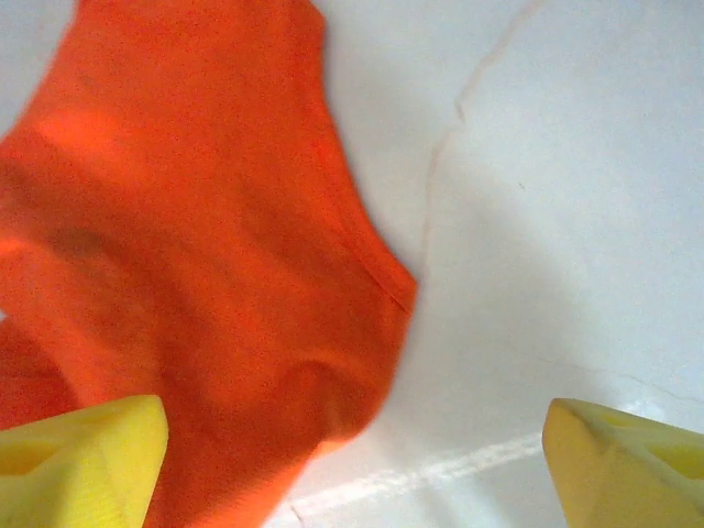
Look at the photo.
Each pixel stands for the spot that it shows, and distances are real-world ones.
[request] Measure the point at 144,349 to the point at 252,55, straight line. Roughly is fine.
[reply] 17 cm.
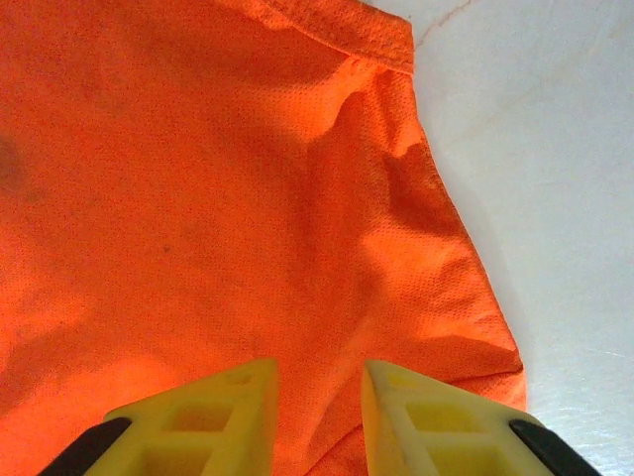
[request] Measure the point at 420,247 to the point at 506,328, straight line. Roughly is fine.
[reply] 5 cm.
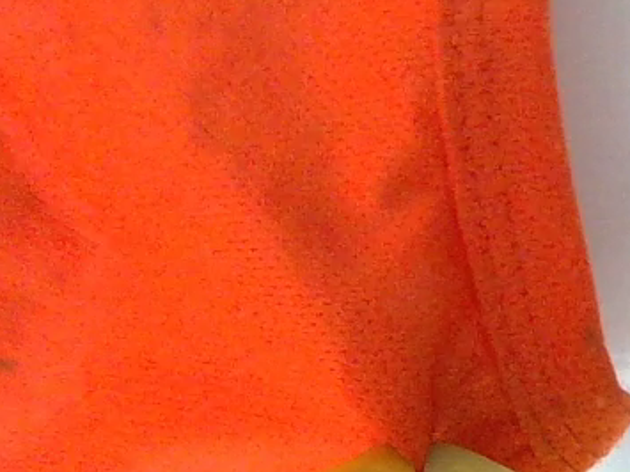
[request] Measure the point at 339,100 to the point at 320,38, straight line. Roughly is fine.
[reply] 1 cm.
